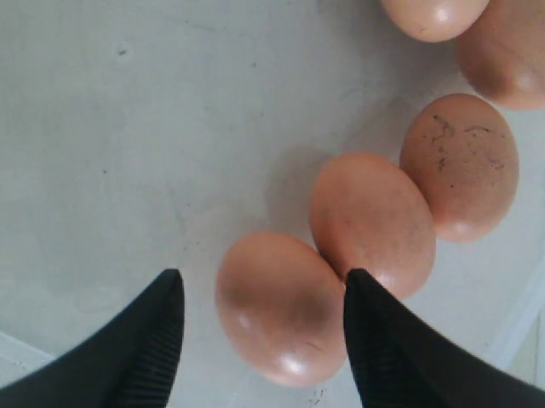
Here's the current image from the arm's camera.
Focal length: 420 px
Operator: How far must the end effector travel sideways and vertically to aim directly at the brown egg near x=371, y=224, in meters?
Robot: 0.034 m to the right, 0.012 m up
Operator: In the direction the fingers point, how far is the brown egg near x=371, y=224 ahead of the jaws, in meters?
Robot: 0.023 m
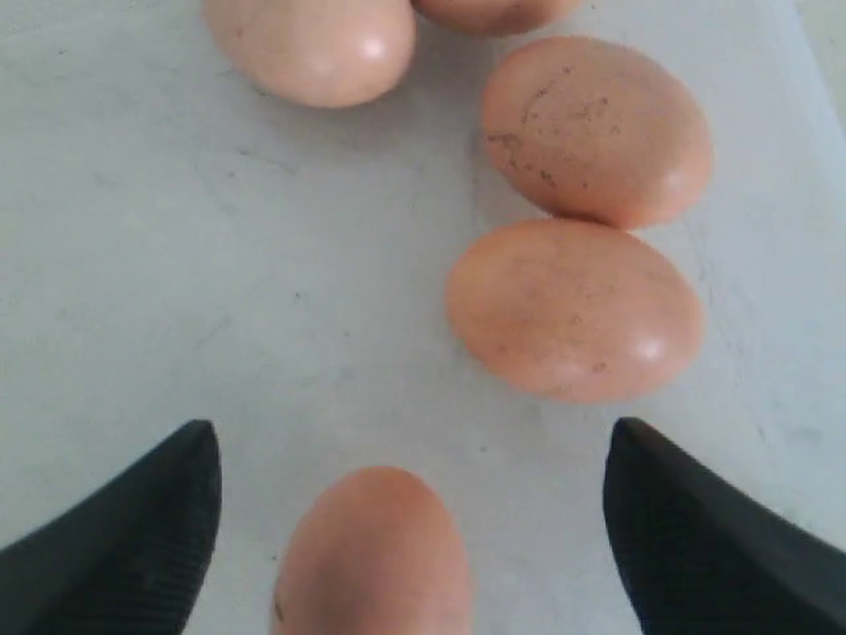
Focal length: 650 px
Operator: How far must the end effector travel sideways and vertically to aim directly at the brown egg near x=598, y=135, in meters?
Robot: 0.040 m to the right, 0.054 m up
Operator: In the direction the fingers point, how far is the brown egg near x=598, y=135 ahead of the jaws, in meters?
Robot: 0.043 m
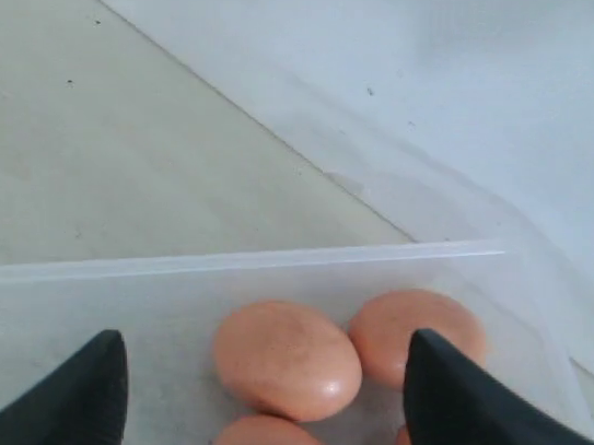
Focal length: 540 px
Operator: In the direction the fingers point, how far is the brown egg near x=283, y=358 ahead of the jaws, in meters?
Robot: 0.061 m
